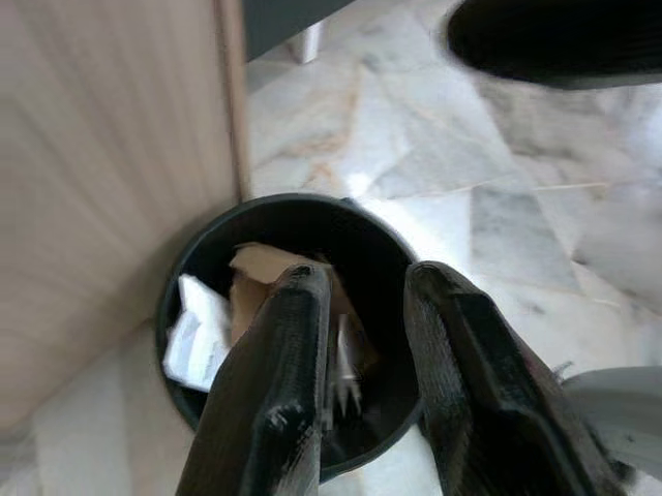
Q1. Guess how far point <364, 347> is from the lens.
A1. Roughly 562 millimetres

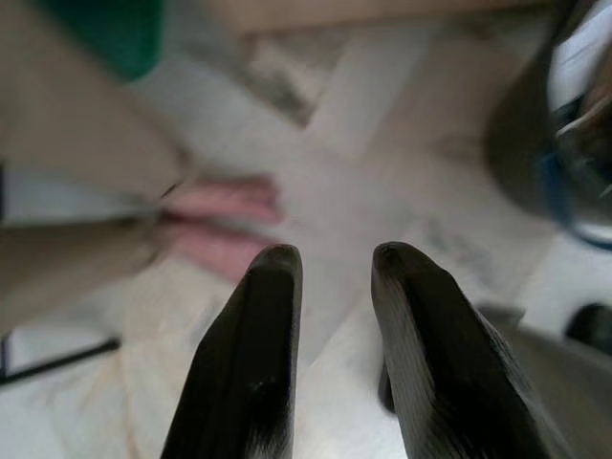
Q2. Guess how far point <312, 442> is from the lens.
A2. Roughly 634 millimetres

